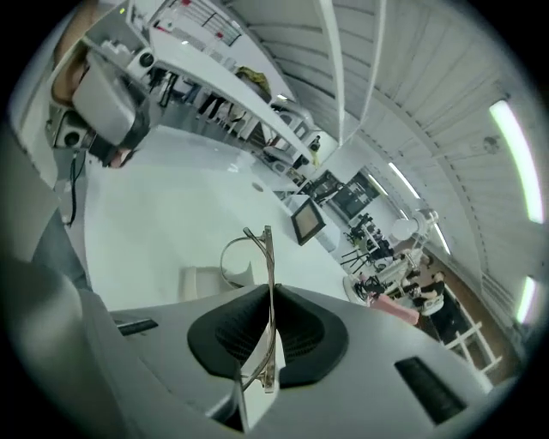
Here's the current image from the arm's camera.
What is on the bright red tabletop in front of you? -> The tabletop is white, not red.
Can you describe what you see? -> A fisheye view past your gripper shows a pale tabletop with a dark-framed square item on it, in a busy room with equipment, people in the background and long ceiling lights.
Depth reading at the spot at 221,231? -> The depth at the spot at 221,231 is 25.9 cm.
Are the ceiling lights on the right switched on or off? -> The ceiling lights are switched on.
